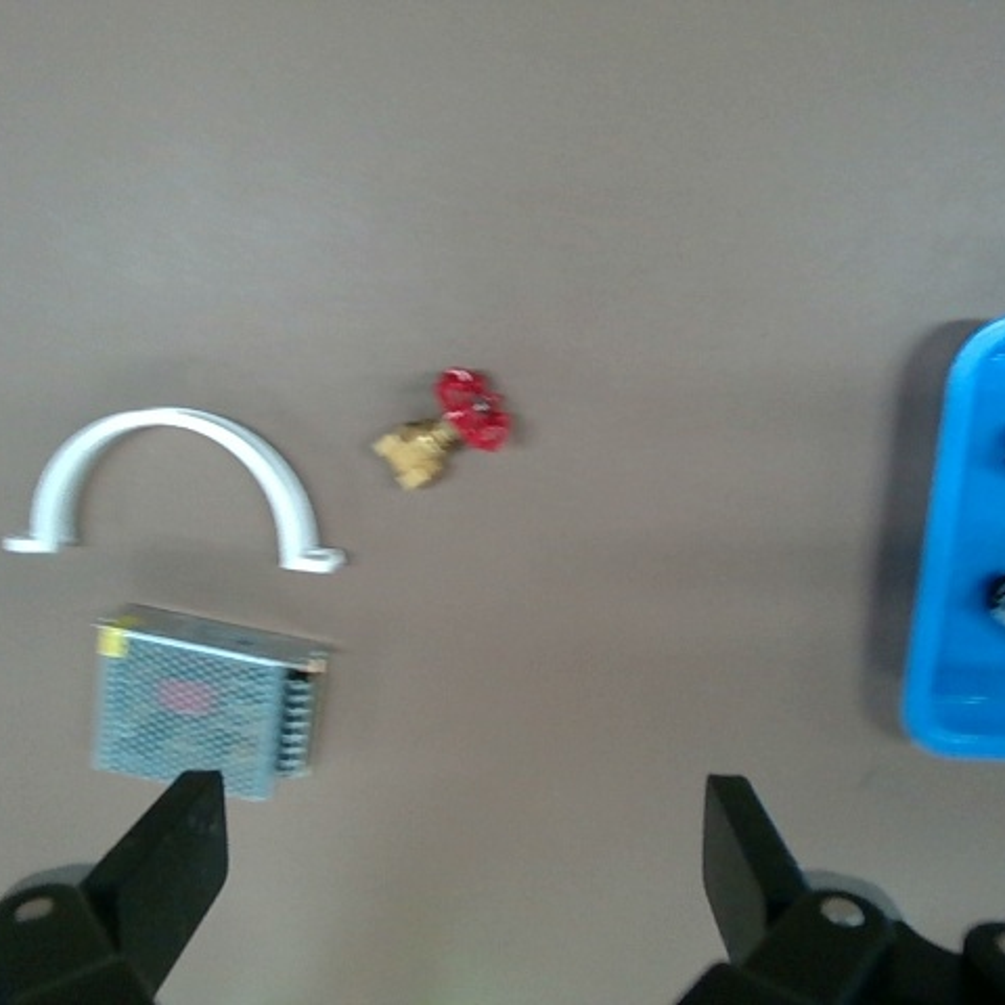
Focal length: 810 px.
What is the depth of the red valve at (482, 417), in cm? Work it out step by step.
Physical size ≈ 5.0 cm
Opposite edges: (444, 374), (503, 442)
Size in the image = sqrt((503 - 444)^2 + (442 - 374)^2) = 90 px
Distance = focal length * physical size / size in the image = 810 * 5.0 / 90 = 45.0 cm
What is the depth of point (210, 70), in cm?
44.4
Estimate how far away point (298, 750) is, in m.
0.522
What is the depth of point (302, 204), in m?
0.459
